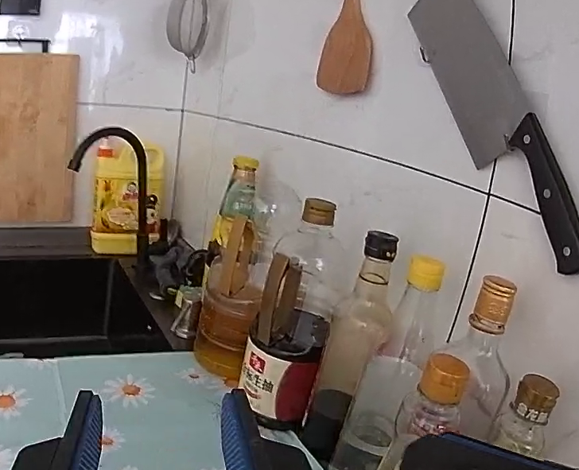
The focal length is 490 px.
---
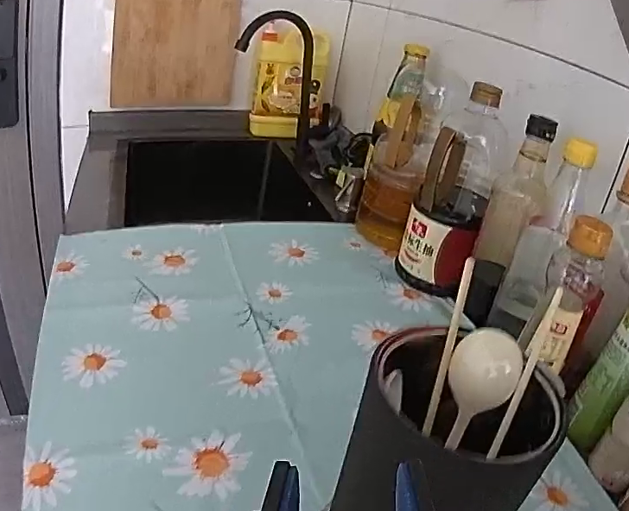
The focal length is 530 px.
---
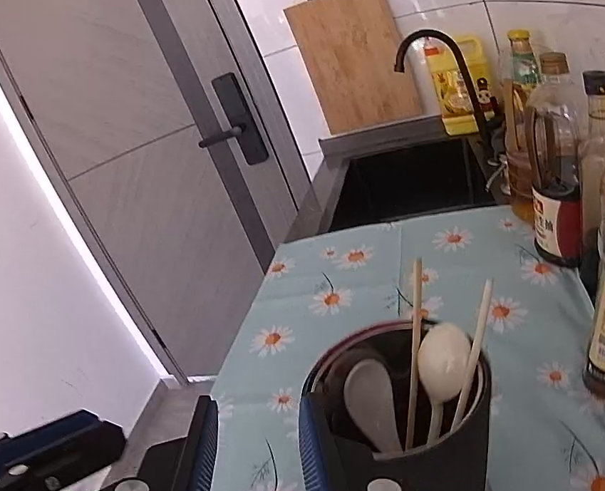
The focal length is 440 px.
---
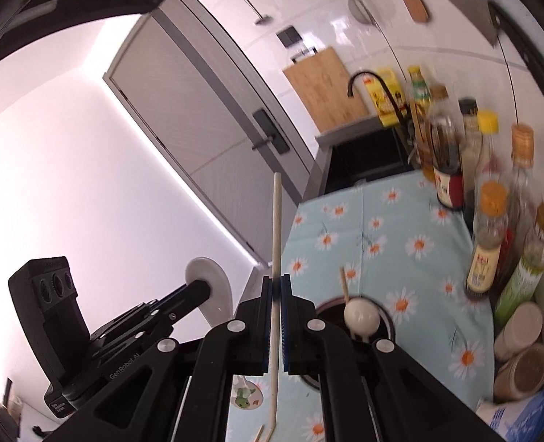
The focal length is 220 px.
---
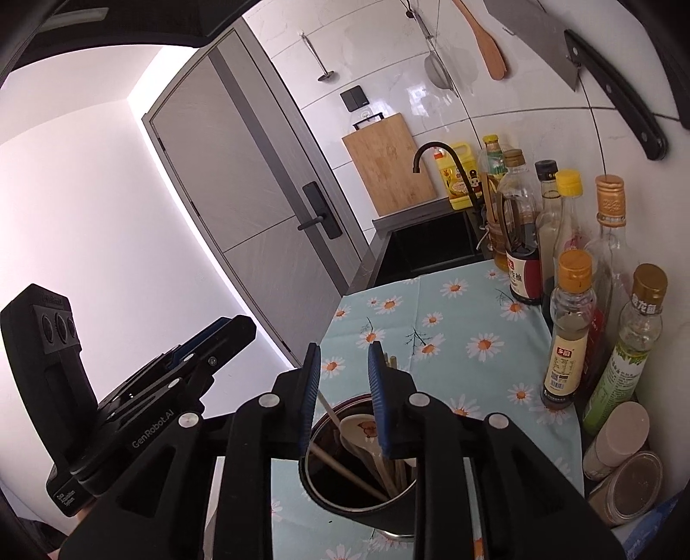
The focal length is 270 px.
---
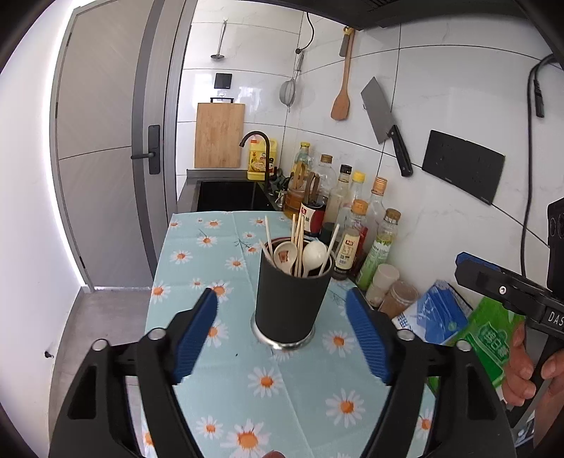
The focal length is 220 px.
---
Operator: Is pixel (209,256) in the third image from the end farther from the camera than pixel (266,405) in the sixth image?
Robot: Yes
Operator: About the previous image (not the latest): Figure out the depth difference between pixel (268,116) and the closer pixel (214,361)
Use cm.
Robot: Around 83.5 centimetres
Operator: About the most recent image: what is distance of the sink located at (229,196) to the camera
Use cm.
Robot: Around 115.7 centimetres
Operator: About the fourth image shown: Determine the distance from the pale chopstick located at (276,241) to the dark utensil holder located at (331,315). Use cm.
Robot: Around 15.5 centimetres
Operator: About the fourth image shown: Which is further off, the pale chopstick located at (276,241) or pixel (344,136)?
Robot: Pixel (344,136)
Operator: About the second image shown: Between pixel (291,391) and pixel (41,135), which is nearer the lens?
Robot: Pixel (291,391)
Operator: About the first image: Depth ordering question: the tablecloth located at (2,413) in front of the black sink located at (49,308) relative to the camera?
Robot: Yes
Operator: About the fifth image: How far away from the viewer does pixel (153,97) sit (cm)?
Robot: Around 97.3 centimetres
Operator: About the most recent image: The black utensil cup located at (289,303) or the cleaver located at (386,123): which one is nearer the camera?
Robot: The black utensil cup
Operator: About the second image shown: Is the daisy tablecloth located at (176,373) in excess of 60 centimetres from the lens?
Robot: No
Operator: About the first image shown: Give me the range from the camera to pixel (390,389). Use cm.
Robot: Around 44.2 centimetres
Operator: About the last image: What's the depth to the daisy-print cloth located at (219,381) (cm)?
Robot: Around 26.9 centimetres
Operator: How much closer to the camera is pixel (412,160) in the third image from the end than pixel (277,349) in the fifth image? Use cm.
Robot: 130.3 centimetres
